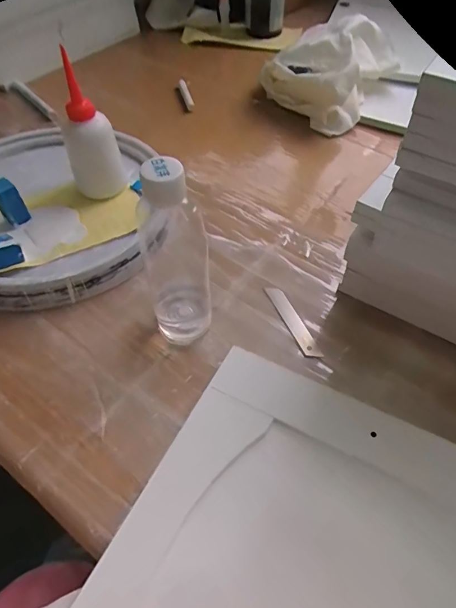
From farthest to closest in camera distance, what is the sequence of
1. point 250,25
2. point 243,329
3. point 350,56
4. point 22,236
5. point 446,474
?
point 250,25 → point 350,56 → point 22,236 → point 243,329 → point 446,474

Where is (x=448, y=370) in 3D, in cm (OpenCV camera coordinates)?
(21.5, 6.4, 41.2)

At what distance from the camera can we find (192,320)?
0.44 m

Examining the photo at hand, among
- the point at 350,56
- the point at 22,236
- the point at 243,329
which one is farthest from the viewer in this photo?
the point at 350,56

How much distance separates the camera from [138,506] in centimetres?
33.7

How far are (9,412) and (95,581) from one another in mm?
168

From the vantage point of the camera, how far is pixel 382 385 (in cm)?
41.9

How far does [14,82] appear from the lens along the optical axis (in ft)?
2.62

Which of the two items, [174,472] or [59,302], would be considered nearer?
[174,472]

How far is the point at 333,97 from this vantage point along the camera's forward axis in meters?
0.64

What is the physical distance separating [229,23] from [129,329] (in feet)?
2.52

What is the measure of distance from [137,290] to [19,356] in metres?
0.13

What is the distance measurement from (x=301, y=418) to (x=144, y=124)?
2.461ft

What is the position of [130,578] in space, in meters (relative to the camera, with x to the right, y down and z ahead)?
(-0.068, 0.194, 0.313)

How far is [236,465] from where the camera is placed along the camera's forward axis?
36.0 centimetres

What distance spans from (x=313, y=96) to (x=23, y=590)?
707 mm

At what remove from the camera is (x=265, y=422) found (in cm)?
37.8

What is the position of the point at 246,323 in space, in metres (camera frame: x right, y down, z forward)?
(0.020, 0.020, 0.456)

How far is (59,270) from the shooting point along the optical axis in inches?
18.38

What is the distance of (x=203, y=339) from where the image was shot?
1.455 ft

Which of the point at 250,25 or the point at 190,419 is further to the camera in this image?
the point at 250,25

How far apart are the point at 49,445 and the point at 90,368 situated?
0.244ft

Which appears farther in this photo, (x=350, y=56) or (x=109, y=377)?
(x=350, y=56)
